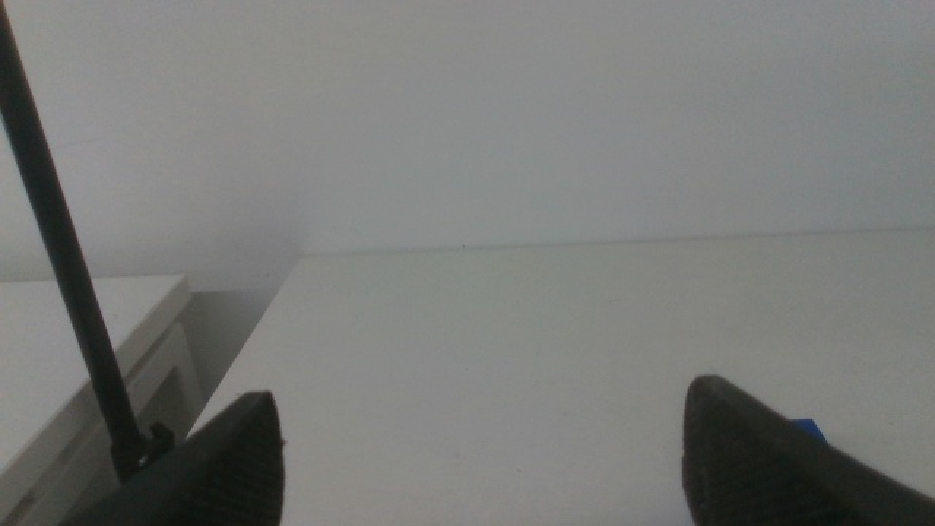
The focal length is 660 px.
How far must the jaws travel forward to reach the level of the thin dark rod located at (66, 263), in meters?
0.299m

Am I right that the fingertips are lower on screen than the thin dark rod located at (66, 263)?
yes

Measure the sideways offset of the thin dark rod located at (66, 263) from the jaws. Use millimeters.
260mm to the left

